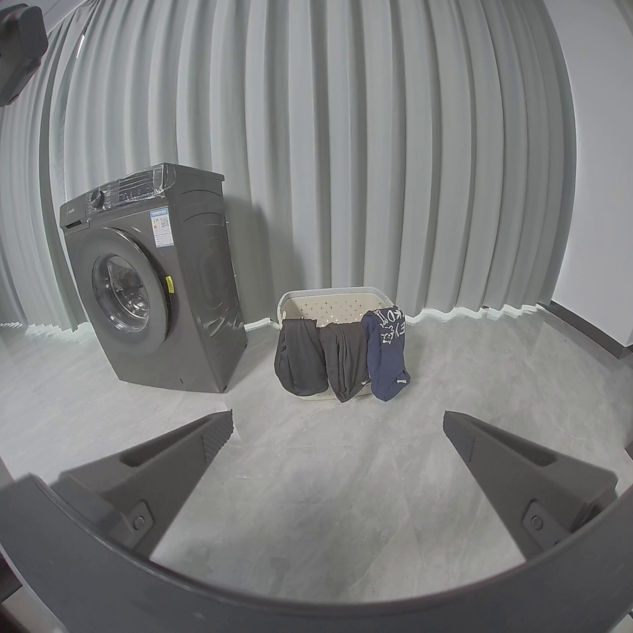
Wider than 20 cm? I mean the navy garment near <382, 323>. Write 1 for yes and 0 for no.
Answer: 0
How far is it from the dark grey front-loading washing machine near <147, 240> over to the cream perforated laundry basket near <328, 305>?
Answer: approx. 68.0 cm
Compare the depth of the navy garment near <382, 323> and the cream perforated laundry basket. Which is farther?
Answer: the cream perforated laundry basket
